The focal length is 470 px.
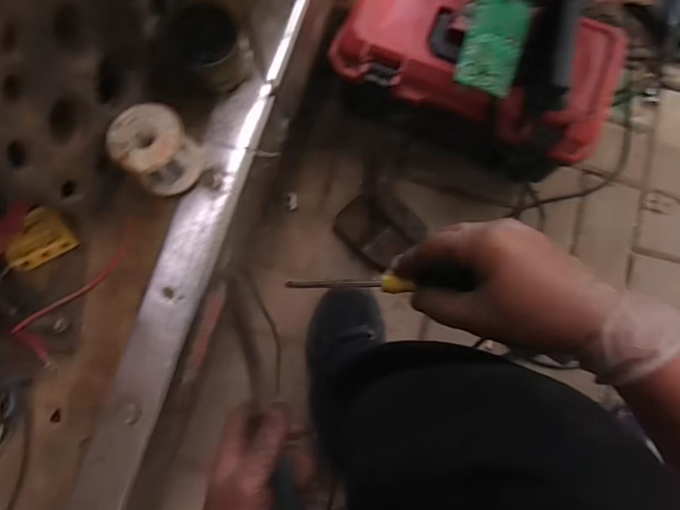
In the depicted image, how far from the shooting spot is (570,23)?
53.8 cm

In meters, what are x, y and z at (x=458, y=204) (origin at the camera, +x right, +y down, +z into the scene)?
(0.196, -0.081, 0.765)

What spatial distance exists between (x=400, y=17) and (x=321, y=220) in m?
0.297

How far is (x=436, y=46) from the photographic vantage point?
588mm

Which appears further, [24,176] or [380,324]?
[380,324]

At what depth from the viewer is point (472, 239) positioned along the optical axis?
0.915 ft

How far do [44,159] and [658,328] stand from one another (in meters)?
0.385

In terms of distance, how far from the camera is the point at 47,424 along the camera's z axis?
1.209 ft

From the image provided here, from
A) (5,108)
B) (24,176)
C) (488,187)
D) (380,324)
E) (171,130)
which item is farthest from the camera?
(488,187)

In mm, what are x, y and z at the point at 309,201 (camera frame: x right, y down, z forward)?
(-46, -83, 739)

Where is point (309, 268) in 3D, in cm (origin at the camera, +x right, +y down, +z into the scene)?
(-4.6, 2.2, 71.8)

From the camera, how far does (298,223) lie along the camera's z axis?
73.7cm

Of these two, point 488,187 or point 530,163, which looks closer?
point 530,163

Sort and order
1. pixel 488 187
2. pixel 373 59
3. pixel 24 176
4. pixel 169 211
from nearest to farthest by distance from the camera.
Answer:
pixel 24 176
pixel 169 211
pixel 373 59
pixel 488 187

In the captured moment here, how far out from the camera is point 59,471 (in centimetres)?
36.3

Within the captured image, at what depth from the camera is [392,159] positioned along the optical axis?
0.741 m

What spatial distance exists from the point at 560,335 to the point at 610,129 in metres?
0.647

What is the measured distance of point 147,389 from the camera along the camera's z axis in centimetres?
38.1

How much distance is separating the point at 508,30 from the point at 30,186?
0.513 m

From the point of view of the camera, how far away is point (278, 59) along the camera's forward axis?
0.448 metres

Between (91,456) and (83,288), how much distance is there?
134 millimetres

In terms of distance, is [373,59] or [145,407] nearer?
[145,407]

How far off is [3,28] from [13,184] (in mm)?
89
